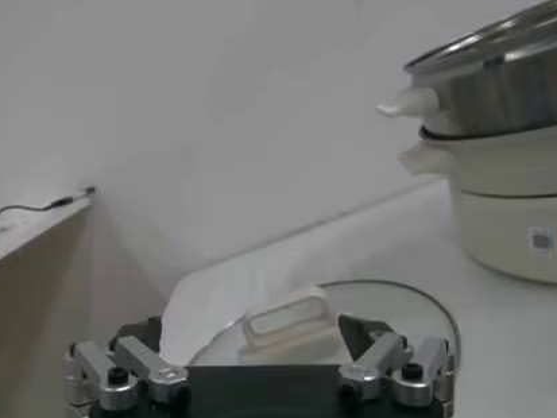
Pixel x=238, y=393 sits 15.4 cm from the camera.
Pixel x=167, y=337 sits 58.9 cm from the camera.
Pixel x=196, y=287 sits 72.9 cm from the camera.
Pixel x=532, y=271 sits 40.9 cm from the camera.
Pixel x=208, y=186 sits 79.3 cm from the camera.
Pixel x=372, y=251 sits 62.1 cm from the camera.
